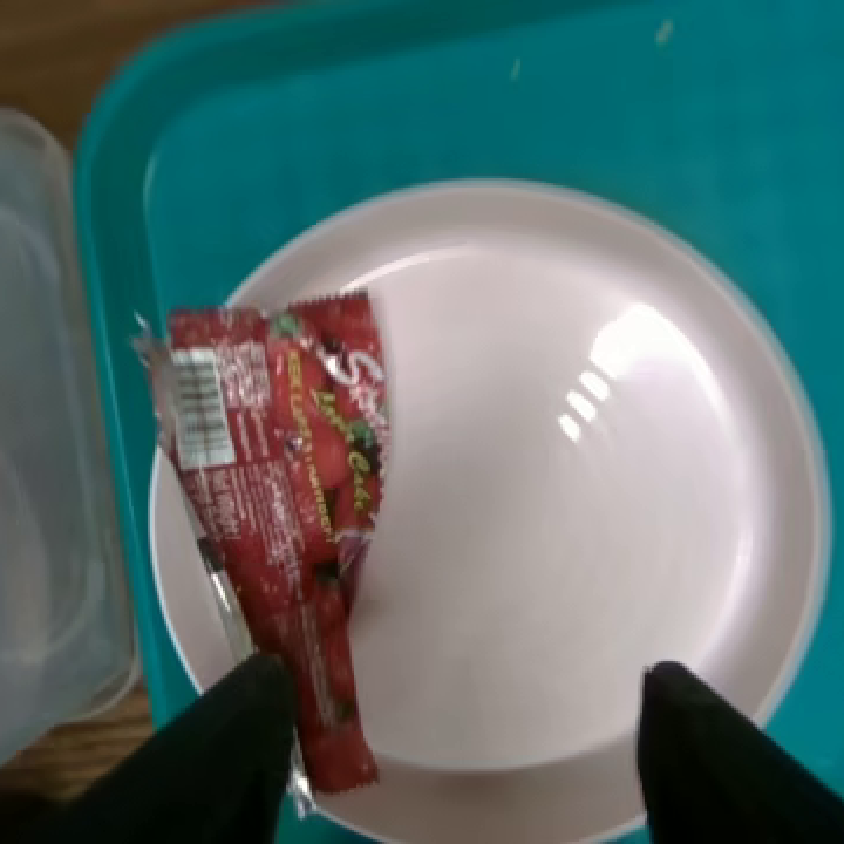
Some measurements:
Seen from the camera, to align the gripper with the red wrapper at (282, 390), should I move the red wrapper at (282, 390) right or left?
right
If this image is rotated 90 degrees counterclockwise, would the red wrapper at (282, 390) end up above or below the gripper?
below
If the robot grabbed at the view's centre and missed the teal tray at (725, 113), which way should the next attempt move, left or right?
right
